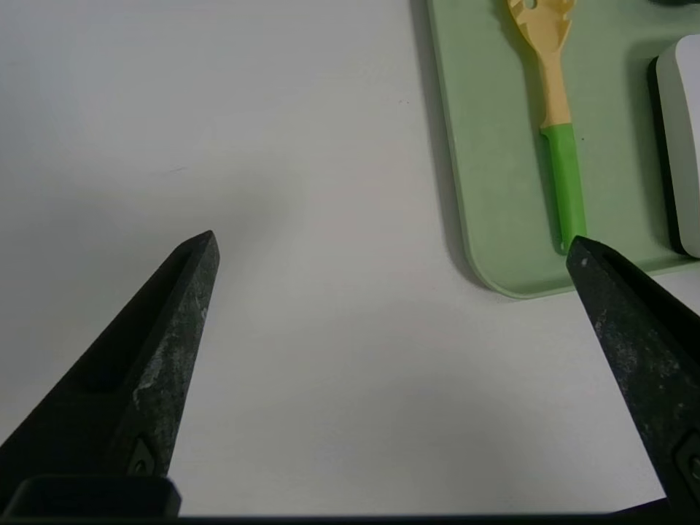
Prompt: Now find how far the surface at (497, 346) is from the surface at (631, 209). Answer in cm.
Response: 11.8 centimeters.

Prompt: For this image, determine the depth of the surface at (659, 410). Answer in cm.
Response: 8.6 centimeters.

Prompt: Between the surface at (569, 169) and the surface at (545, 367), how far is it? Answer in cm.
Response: 11.5 centimeters.

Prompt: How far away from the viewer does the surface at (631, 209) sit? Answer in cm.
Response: 28.1 centimeters.

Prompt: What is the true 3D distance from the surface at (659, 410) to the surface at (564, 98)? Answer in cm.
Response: 22.0 centimeters.

